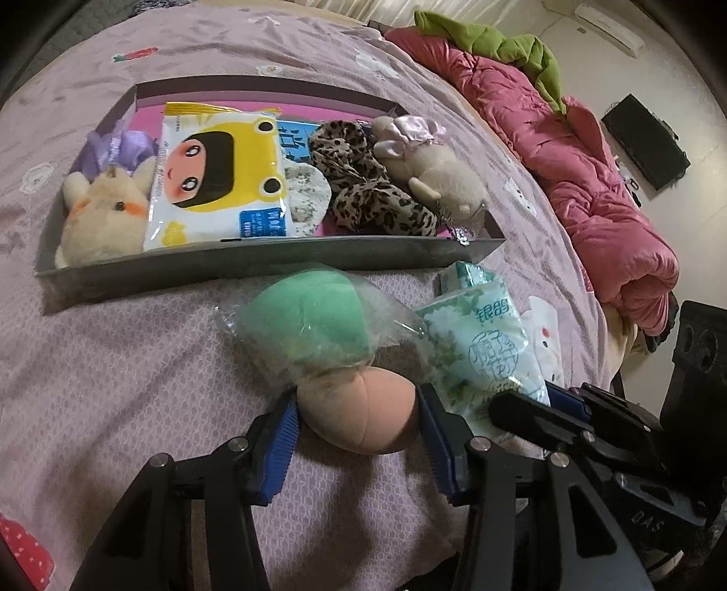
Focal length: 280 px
distance from the pink bow at <420, 132> to the green sponge at <309, 318> is roughly 15.8 cm
From where the picture was taken, the yellow wipes pack at <218, 177> is about 11.1 cm away.
The camera sees the green sponge at <309, 318> at a depth of 9.7 cm.
The extra depth of the leopard-print cloth at <364, 191> over the peach sponge at <359, 409> is 4.1 cm.
The estimated depth of the spot at pixel <297, 359> from the camera is 9.9 cm.
